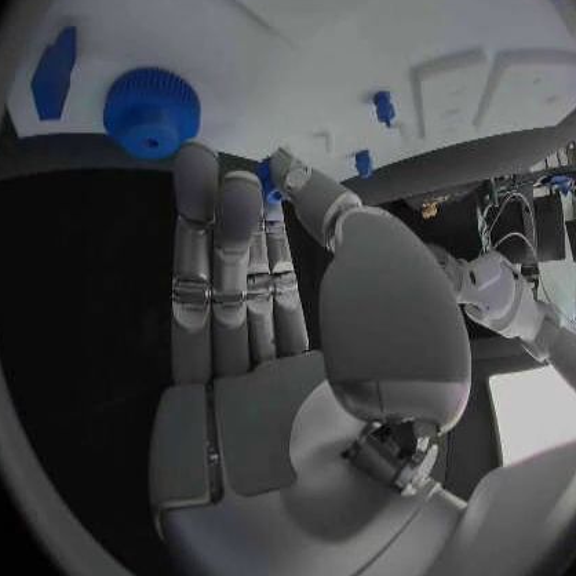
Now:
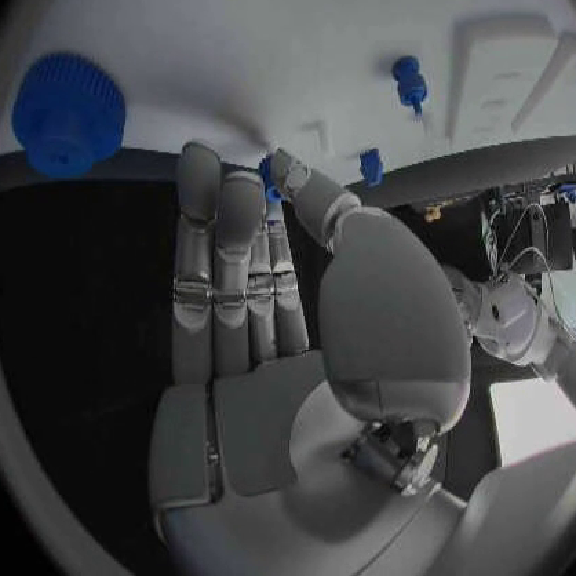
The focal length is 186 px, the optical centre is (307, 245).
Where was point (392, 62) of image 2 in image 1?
[371, 95]
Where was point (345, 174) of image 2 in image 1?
[342, 171]
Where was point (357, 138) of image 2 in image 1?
[351, 142]
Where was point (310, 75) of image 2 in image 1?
[320, 104]
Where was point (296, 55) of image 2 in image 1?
[312, 94]
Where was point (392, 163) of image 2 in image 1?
[380, 160]
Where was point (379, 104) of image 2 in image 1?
[365, 119]
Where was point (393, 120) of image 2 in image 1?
[376, 129]
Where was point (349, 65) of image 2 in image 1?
[344, 98]
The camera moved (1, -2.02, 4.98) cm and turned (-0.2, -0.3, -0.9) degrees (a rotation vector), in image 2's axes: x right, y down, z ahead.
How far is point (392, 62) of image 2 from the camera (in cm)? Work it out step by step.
Match in image 1: (371, 95)
Lens distortion: too large to triangulate
Depth by eye ≈ 6.5 cm
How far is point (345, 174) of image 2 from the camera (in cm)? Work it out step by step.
Match in image 1: (342, 171)
Lens distortion: too large to triangulate
Depth by eye ≈ 21.2 cm
